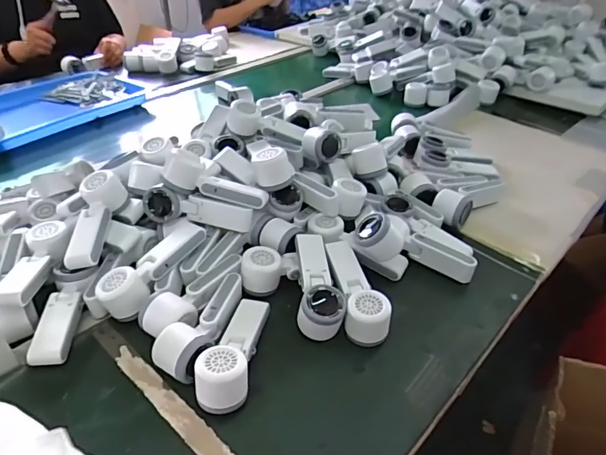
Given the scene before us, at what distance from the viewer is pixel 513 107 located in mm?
1233

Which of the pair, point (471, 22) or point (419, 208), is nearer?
point (419, 208)

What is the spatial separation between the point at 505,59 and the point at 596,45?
34.6 centimetres

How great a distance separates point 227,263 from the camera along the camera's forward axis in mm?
670

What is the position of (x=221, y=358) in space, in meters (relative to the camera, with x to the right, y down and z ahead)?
(-0.092, 0.148, 0.510)

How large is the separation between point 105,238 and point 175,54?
1012 millimetres

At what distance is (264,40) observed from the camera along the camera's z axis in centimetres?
174.3

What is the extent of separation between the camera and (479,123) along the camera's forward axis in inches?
45.10

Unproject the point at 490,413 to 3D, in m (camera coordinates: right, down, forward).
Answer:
(0.532, 0.526, 1.277)

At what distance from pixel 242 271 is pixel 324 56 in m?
1.217

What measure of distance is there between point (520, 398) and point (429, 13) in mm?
1158

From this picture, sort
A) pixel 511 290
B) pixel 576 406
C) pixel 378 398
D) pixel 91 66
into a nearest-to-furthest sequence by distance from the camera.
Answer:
pixel 378 398, pixel 511 290, pixel 576 406, pixel 91 66

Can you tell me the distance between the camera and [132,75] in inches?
58.81

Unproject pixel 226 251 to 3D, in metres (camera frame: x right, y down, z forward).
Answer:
(-0.116, 0.037, 0.683)

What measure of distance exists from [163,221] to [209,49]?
100.0 centimetres

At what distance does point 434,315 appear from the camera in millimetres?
640

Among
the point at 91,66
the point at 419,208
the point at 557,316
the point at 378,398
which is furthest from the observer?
the point at 91,66

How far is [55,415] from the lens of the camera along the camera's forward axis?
505 millimetres

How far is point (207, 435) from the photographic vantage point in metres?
0.493

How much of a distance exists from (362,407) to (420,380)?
0.080m

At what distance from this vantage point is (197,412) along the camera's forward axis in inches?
20.30

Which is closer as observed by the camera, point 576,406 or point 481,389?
point 576,406

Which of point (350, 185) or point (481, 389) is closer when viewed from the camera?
point (350, 185)
